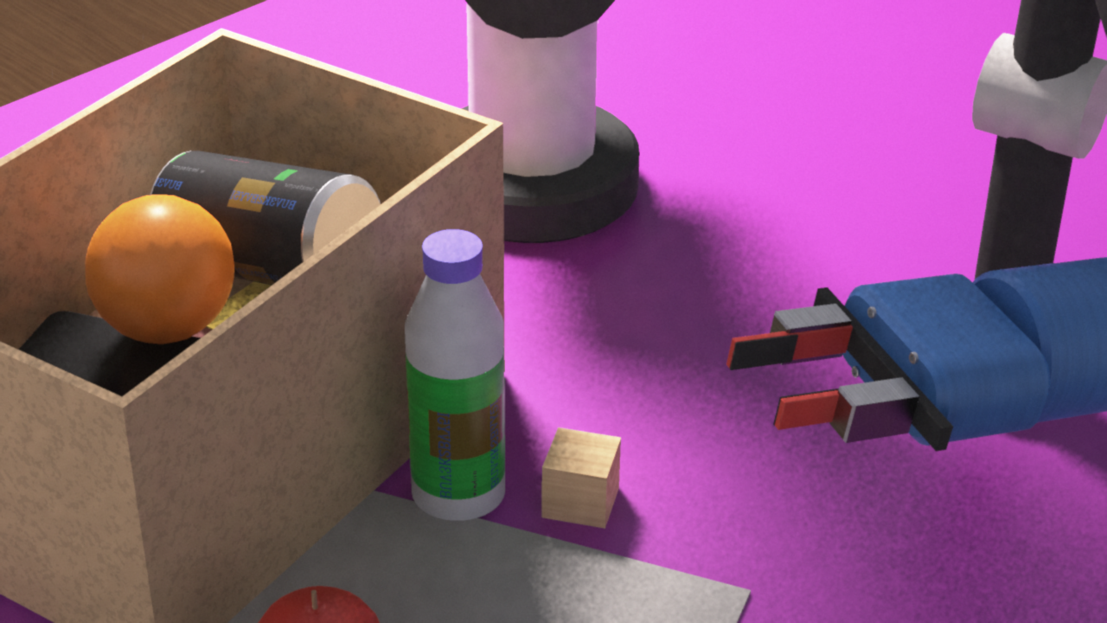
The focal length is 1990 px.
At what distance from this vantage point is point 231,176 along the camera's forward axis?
107.5cm

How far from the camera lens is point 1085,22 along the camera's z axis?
1.032 metres

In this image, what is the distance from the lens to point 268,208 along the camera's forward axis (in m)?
1.049

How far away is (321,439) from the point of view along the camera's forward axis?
103.1 cm

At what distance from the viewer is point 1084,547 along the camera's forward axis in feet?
3.497

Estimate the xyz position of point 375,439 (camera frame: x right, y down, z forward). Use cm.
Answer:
(-9.6, 7.0, 108.0)

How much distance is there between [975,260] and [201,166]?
0.508 metres

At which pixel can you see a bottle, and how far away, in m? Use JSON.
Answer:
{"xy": [455, 383], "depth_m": 1.022}

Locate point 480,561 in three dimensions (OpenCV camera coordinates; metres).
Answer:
(-0.038, 0.131, 1.050)

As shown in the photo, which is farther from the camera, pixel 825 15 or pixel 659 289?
pixel 825 15

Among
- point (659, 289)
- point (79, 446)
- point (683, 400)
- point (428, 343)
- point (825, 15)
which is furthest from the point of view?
point (825, 15)

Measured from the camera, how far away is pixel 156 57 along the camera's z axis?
150.4 cm

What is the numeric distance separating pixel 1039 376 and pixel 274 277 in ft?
1.395

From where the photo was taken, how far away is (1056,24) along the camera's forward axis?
103.2 centimetres

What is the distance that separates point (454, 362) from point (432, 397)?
27mm

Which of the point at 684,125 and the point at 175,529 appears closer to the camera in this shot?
the point at 175,529

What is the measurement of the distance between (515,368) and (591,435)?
4.75 inches

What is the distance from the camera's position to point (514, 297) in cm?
125.1
